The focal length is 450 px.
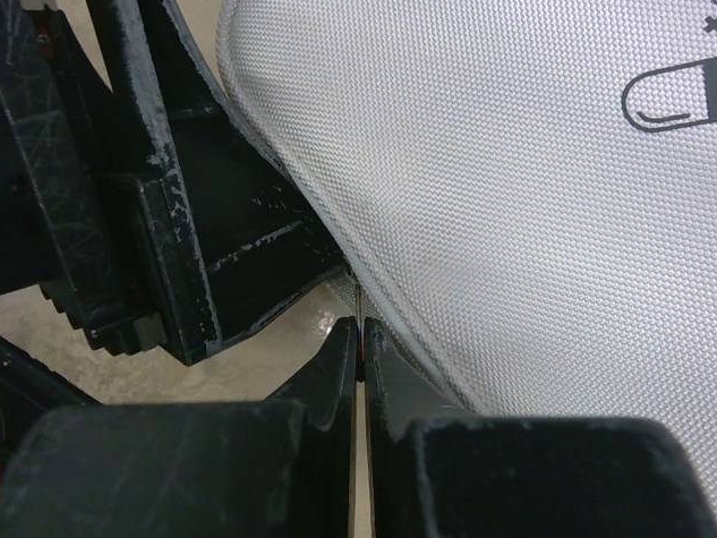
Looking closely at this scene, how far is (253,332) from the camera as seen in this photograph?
0.424 ft

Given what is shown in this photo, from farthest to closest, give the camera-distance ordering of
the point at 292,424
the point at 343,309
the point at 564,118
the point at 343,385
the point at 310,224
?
the point at 343,309, the point at 310,224, the point at 564,118, the point at 343,385, the point at 292,424

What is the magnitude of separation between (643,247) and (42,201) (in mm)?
143

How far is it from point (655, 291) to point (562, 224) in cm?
2.9

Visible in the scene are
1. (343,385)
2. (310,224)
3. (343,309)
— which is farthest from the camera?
(343,309)

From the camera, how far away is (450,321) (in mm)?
128

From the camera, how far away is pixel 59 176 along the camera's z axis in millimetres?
97

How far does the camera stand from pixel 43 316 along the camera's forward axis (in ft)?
0.886

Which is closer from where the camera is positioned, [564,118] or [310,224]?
[564,118]

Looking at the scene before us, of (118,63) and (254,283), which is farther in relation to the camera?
(254,283)

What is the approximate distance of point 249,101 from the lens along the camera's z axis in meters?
0.141

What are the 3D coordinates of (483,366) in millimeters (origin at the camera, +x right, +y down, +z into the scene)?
(36, 28, 127)

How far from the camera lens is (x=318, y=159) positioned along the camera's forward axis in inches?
5.26

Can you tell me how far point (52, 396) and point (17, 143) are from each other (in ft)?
0.748

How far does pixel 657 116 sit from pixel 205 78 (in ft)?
0.382

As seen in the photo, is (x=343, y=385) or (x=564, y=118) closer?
(x=343, y=385)

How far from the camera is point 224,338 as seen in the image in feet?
0.398

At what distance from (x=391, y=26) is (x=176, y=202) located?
0.080 metres

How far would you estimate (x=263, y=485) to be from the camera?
0.030 metres

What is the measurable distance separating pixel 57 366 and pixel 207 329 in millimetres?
211

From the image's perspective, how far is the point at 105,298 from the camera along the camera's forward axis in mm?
108

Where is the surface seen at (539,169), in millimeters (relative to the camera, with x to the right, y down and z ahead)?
(49, -27, 121)

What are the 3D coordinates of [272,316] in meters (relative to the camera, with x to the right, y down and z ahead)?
(-0.026, 0.015, 0.137)
